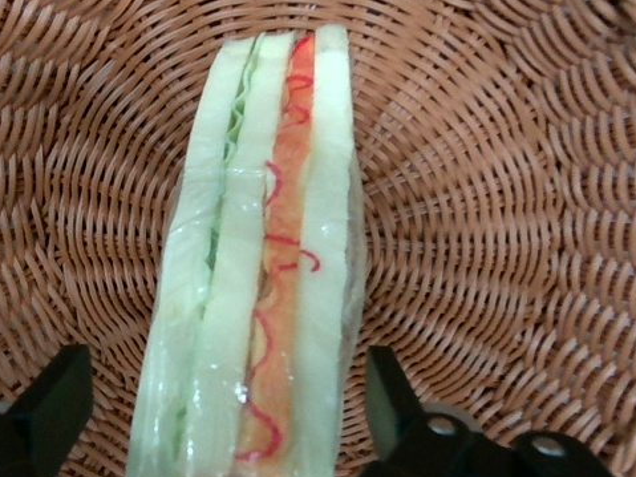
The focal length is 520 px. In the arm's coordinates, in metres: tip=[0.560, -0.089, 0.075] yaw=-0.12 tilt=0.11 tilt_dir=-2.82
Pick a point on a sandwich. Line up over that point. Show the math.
Sandwich: pixel (267, 267)
Going straight down, the gripper lands at: (232, 357)
Offset right in the picture ~ 0.013 m
Offset up in the picture ~ 0.039 m
Picture right, in the arm's axes = (cos(yaw), sin(yaw)) = (cos(-0.12), sin(-0.12)) = (0.993, -0.120)
Picture up, in the arm's axes = (-sin(yaw), cos(yaw)) = (0.120, 0.993)
Move = offset right * picture right + offset up * picture up = 0.013 * (0.993, -0.120) + 0.039 * (0.120, 0.993) = (0.018, 0.037) m
Goal = tip + move = (0.560, -0.089) + (0.018, 0.037) = (0.578, -0.052) m
Distance to move = sqrt(0.018**2 + 0.037**2) = 0.041 m
Lined up before the move (within 0.02 m)? 0.041 >= 0.02, so no
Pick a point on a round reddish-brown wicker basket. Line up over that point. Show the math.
Round reddish-brown wicker basket: pixel (43, 133)
Going straight down, the gripper lands at: (232, 357)
Offset right in the picture ~ -0.088 m
Offset up in the picture ~ 0.066 m
Picture right, in the arm's axes = (cos(yaw), sin(yaw)) = (cos(-0.12), sin(-0.12)) = (0.993, -0.120)
Picture up, in the arm's axes = (-sin(yaw), cos(yaw)) = (0.120, 0.993)
Move = offset right * picture right + offset up * picture up = -0.088 * (0.993, -0.120) + 0.066 * (0.120, 0.993) = (-0.079, 0.076) m
Goal = tip + move = (0.560, -0.089) + (-0.079, 0.076) = (0.481, -0.013) m
Distance to move = sqrt((-0.079)**2 + 0.076**2) = 0.110 m
Lined up before the move (within 0.02 m)? 0.110 >= 0.02, so no
